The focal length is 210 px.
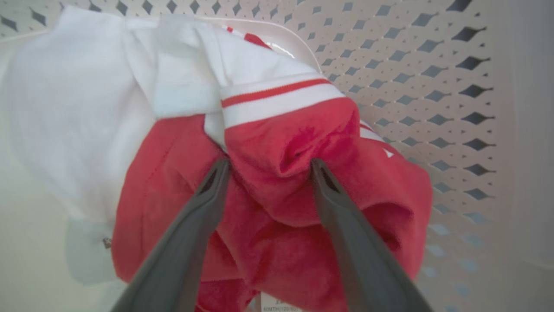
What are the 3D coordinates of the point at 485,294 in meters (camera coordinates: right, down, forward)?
(0.096, 0.066, 0.090)

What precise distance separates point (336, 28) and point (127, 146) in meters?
0.139

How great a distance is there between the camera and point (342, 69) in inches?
5.20

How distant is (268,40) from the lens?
14.6 cm

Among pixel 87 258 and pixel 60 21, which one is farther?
pixel 87 258

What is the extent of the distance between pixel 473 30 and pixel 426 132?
0.047 m

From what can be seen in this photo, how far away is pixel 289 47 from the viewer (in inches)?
5.79

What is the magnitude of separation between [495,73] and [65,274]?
0.810ft

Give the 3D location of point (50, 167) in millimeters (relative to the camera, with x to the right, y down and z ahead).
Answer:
(-126, 9, 110)

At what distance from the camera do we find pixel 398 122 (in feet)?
0.378

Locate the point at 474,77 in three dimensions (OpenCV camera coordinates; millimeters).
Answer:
(81, -30, 83)

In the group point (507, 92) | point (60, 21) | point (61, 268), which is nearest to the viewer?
point (507, 92)

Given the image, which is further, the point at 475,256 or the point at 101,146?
the point at 101,146

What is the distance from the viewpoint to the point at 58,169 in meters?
0.111

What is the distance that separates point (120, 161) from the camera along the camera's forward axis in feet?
0.394

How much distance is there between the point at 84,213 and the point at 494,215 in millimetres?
216

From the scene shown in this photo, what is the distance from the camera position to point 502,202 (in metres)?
0.086

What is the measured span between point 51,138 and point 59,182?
2.5 cm

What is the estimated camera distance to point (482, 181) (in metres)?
0.090

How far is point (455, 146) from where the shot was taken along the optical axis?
96 millimetres

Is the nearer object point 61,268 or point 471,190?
point 471,190

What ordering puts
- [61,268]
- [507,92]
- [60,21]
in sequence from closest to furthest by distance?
[507,92], [60,21], [61,268]

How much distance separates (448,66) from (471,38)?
0.042 feet
